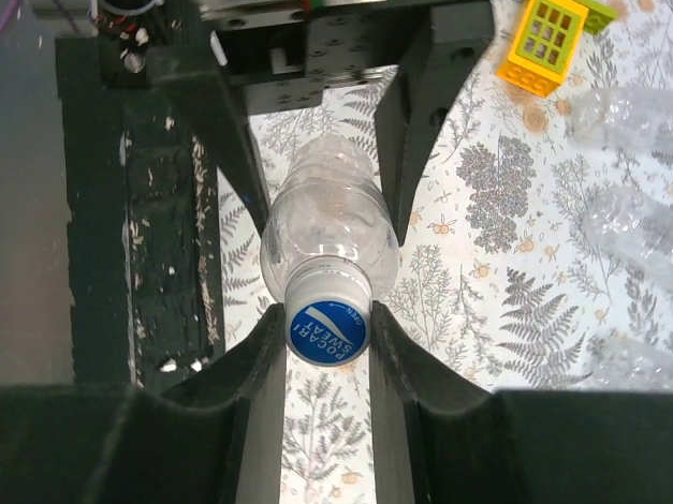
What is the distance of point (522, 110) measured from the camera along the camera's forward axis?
0.468m

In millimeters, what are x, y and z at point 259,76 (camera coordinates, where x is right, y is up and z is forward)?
(-32, 73, 177)

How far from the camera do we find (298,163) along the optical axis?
8.88 inches

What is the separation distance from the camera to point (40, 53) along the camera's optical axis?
417 millimetres

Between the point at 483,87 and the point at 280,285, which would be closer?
the point at 280,285

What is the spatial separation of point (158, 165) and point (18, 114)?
141mm

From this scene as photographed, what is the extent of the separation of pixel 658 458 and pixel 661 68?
629 millimetres

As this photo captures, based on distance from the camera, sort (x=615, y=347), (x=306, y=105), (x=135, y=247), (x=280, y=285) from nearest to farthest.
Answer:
(x=280, y=285) < (x=306, y=105) < (x=135, y=247) < (x=615, y=347)

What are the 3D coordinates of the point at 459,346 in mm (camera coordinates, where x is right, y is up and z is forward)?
(127, -98, 434)

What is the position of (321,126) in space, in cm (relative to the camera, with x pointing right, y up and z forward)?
(-1.6, 13.1, 44.0)

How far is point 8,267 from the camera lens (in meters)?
0.395

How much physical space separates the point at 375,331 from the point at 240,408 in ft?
0.188

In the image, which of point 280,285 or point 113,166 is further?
point 113,166

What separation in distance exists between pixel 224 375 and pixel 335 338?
55mm

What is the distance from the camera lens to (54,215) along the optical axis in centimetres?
40.4

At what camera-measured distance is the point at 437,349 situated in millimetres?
431

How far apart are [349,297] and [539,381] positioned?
0.392 meters

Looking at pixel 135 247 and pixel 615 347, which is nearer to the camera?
pixel 135 247

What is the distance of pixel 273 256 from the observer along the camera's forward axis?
0.175m

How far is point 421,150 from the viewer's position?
18.4cm

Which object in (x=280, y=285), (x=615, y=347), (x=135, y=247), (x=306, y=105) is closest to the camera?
(x=280, y=285)

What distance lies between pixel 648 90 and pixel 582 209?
16.9 cm

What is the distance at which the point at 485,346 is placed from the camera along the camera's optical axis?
43.7cm
